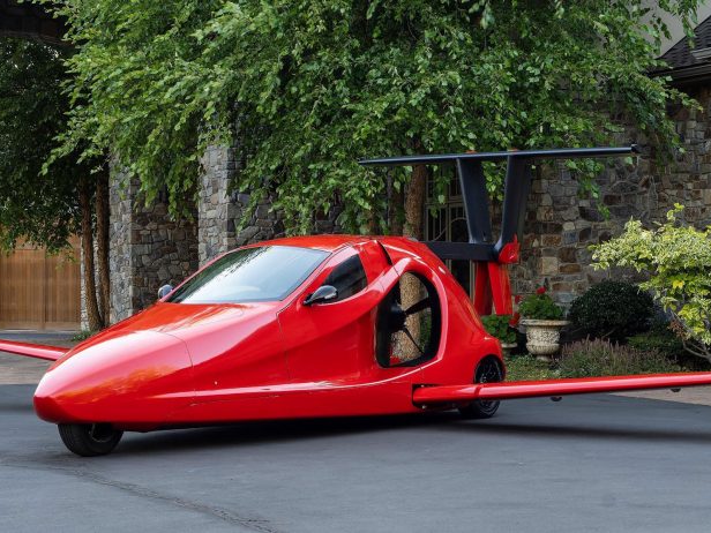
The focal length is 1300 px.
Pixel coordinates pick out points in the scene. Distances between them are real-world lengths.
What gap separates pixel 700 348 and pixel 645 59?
11.4 ft

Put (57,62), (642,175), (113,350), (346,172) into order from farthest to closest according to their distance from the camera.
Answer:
(57,62)
(642,175)
(346,172)
(113,350)

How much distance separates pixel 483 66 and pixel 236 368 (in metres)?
6.58

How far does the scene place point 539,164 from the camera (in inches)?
678

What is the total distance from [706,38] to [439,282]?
7697 millimetres

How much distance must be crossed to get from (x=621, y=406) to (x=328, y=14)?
18.7ft

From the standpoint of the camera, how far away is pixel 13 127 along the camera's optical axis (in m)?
25.1

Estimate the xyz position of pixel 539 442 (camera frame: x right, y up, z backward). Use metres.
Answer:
(1.30, -1.24, -9.14)

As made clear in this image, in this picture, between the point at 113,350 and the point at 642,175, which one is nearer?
the point at 113,350

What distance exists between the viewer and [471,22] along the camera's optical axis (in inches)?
618

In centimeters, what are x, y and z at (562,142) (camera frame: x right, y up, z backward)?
(238, 143, -1493)

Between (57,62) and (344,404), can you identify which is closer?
(344,404)

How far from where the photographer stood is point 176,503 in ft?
22.1

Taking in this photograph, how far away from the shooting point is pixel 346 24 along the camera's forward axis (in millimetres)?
14498

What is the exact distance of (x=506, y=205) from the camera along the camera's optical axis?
11293 mm

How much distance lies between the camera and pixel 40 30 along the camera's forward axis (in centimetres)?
2368

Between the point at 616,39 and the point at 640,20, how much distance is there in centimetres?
245

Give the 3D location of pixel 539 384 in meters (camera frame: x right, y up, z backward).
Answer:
(1.32, -0.85, -9.31)

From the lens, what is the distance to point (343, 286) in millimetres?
9669

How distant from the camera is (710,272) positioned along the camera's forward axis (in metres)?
14.2

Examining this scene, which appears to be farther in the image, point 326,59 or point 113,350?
point 326,59

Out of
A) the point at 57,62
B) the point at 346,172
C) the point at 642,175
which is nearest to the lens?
the point at 346,172

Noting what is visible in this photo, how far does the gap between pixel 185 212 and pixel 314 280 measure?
29.0ft
